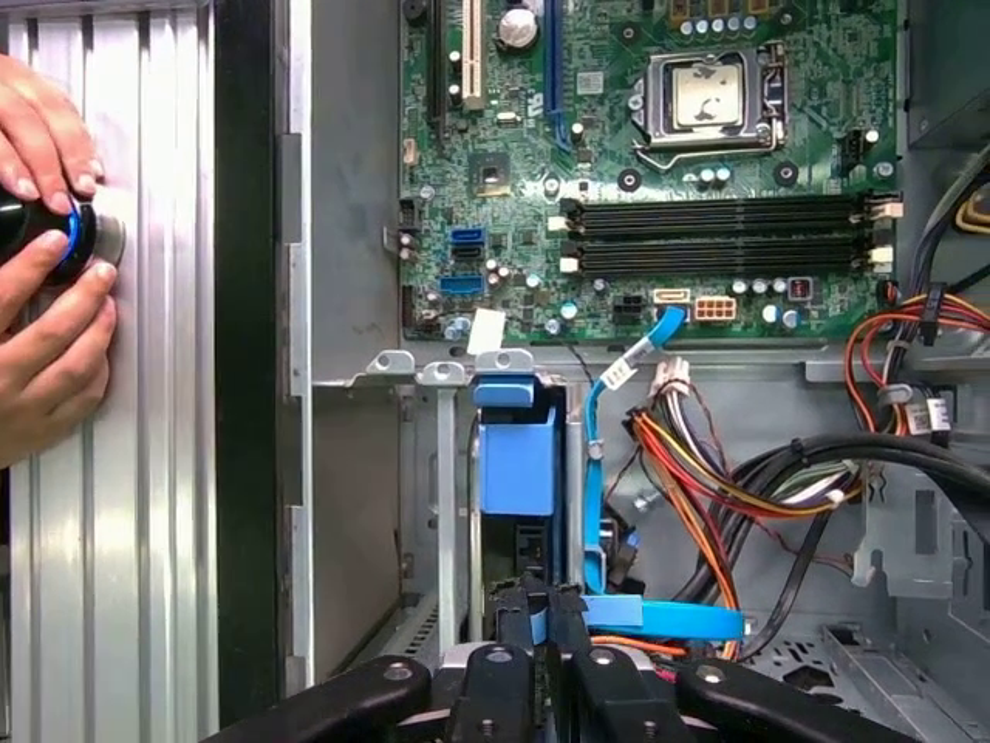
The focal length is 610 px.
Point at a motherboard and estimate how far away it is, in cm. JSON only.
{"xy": [616, 161], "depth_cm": 31.7}
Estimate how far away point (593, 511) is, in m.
0.254
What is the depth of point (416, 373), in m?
0.187
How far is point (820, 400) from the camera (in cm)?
31.0
